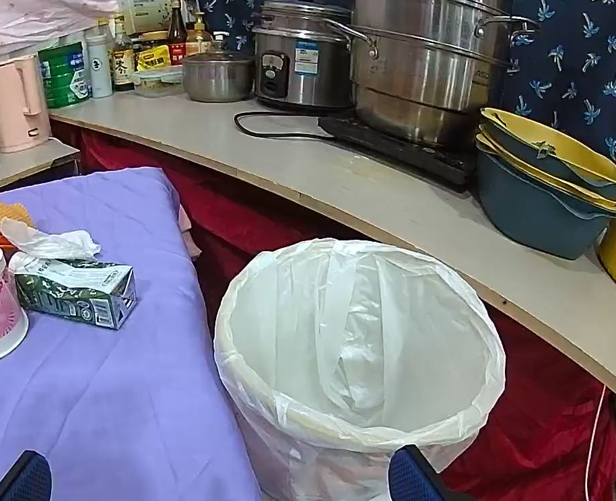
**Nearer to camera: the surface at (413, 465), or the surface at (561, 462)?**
surface at (413, 465)

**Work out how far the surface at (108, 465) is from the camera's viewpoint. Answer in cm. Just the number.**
23.0

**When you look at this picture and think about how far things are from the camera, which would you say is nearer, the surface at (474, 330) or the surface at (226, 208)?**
surface at (474, 330)

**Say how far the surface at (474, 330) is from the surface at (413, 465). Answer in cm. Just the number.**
30.8

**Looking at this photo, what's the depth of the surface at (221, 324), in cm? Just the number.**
32.5

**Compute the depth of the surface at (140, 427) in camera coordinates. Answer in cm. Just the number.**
26.2

